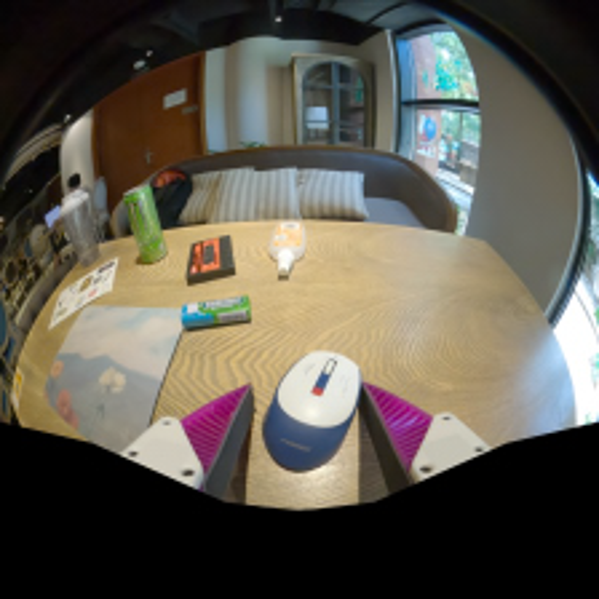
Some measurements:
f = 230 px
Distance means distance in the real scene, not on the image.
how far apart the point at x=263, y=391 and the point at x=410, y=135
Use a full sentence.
As the crow flies, the point at x=263, y=391 to the point at x=410, y=135 is 2.337 m.

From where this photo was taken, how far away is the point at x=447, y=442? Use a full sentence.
By my estimate, the point at x=447, y=442 is 0.069 m from the camera.

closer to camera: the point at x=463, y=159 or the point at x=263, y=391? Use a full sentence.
Weighing the point at x=463, y=159 against the point at x=263, y=391 for camera distance, the nearer is the point at x=263, y=391.

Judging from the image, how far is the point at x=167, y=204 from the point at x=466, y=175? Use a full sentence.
Measured in 3D, the distance from the point at x=167, y=204 to the point at x=466, y=175 is 1.907 m.

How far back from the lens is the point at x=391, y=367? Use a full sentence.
From where the picture was taken, the point at x=391, y=367 is about 0.220 m away.

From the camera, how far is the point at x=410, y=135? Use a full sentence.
Looking through the camera, the point at x=410, y=135 is about 1.559 m away.

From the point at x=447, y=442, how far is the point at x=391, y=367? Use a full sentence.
The distance from the point at x=447, y=442 to the point at x=391, y=367 is 0.155 m.

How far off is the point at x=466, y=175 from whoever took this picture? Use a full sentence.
Looking through the camera, the point at x=466, y=175 is about 1.091 m away.

